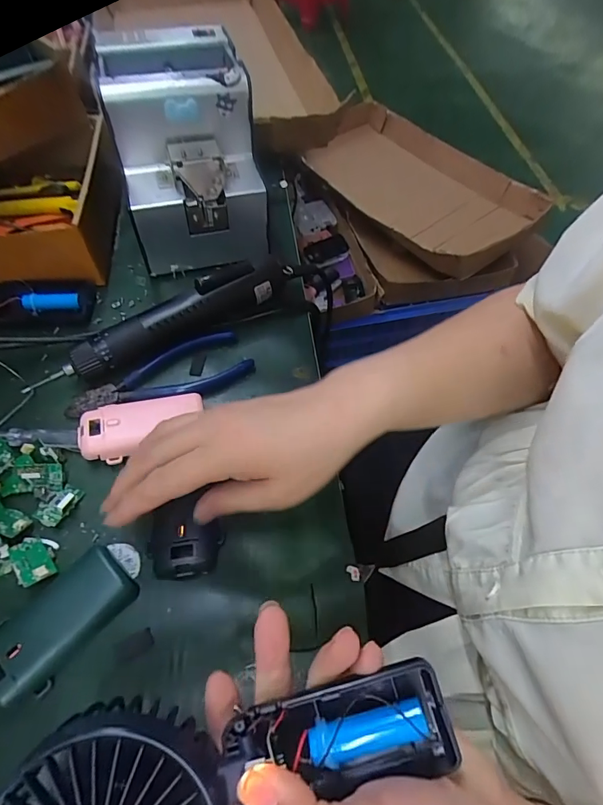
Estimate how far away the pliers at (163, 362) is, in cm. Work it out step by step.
Opposite edges: (65, 410), (237, 340)
Physical span across the line of sight: about 15.5 cm
Apparent span = sqrt((237 - 65)^2 + (410 - 340)^2) = 186 px
Focal length: about 440 px
Depth = focal length * physical span / apparent span = 440 * 15.5 / 186 = 36.7 cm
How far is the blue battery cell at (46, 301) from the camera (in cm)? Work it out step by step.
Opposite edges: (20, 302), (79, 302)
Physical span across the line of sight: about 5.4 cm
Apparent span = 79 - 20 = 59 px
Depth = focal length * physical span / apparent span = 440 * 5.4 / 59 = 40.3 cm
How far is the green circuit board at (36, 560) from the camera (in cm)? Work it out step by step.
Opposite edges: (24, 539), (41, 581)
Physical span across the line of sight: about 3.0 cm
Apparent span = sqrt((41 - 24)^2 + (581 - 539)^2) = 45 px
Depth = focal length * physical span / apparent span = 440 * 3.0 / 45 = 29.3 cm
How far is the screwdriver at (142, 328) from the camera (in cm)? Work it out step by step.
Opposite edges: (21, 391), (284, 265)
Physical span across the line of sight: about 25.1 cm
Apparent span = sqrt((284 - 21)^2 + (391 - 265)^2) = 292 px
Depth = focal length * physical span / apparent span = 440 * 25.1 / 292 = 37.8 cm
